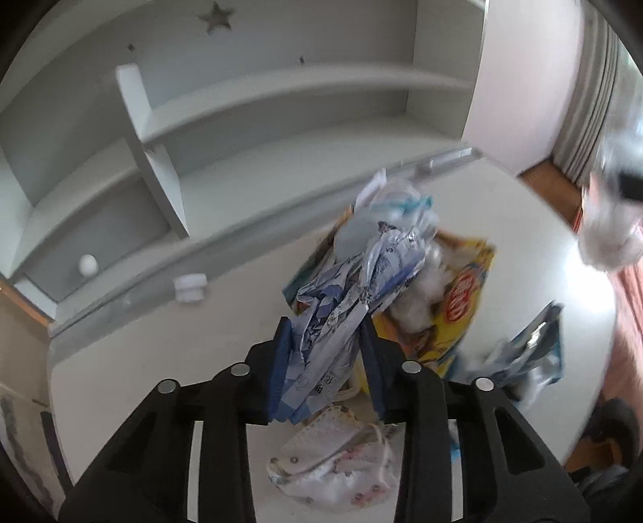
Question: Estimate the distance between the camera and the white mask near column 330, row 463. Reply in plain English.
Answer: Looking through the camera, the white mask near column 330, row 463 is about 0.109m away.

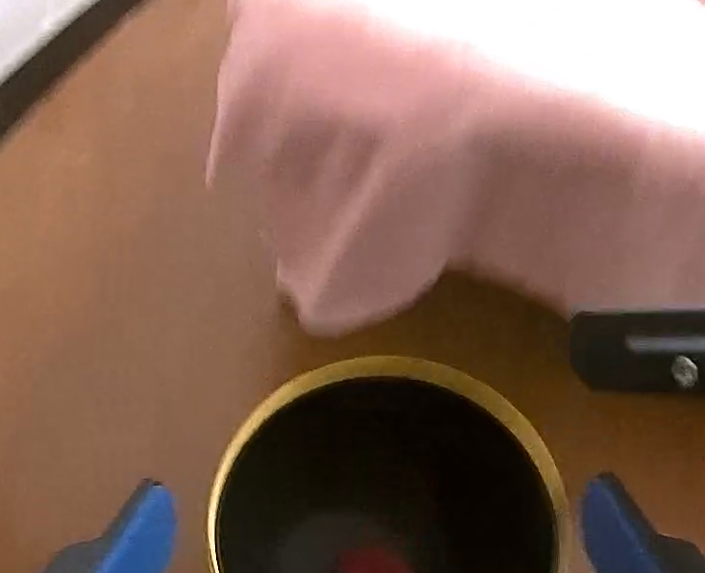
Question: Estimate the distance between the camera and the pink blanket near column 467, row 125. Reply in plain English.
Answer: Looking through the camera, the pink blanket near column 467, row 125 is about 0.352m away.

